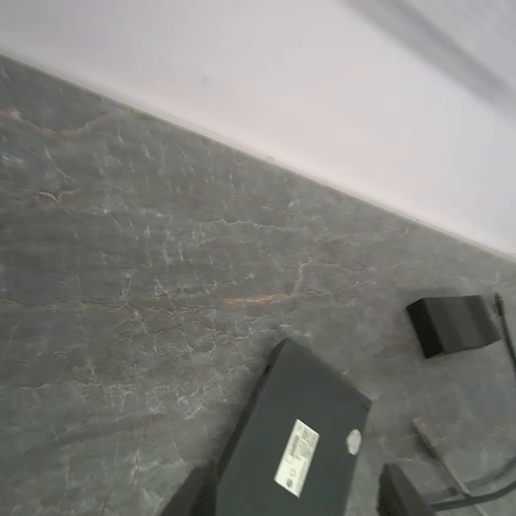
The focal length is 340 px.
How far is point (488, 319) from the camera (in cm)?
48.0
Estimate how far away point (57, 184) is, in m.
0.276
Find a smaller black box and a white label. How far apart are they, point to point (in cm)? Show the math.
Smaller black box: pixel (453, 324), depth ~ 43.0 cm
White label: pixel (303, 441), depth ~ 26.3 cm
Difference in the image plane ~ 20.9 cm
Depth difference = 43.0 - 26.3 = 16.7 cm
Straight-line distance = sqrt(difference in the image plane**2 + depth difference**2) = sqrt(20.9**2 + 16.7**2) = 26.8 cm
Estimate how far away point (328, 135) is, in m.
0.438
